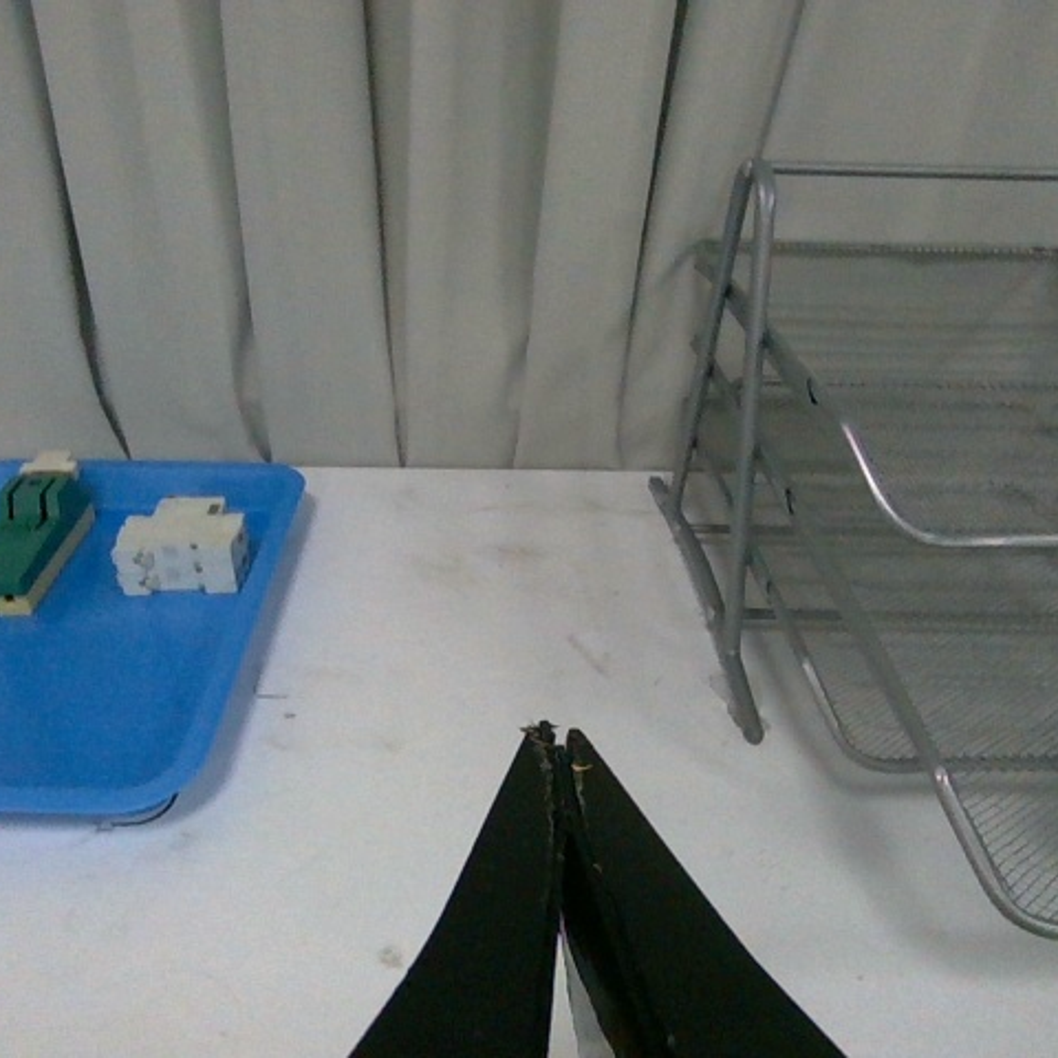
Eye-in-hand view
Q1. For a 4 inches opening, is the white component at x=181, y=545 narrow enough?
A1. yes

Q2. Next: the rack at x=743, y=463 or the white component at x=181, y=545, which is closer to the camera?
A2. the rack

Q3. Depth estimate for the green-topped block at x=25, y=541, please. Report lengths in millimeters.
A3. approx. 573 millimeters

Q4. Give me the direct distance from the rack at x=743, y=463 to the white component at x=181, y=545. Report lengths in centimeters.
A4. approx. 33.9 centimeters

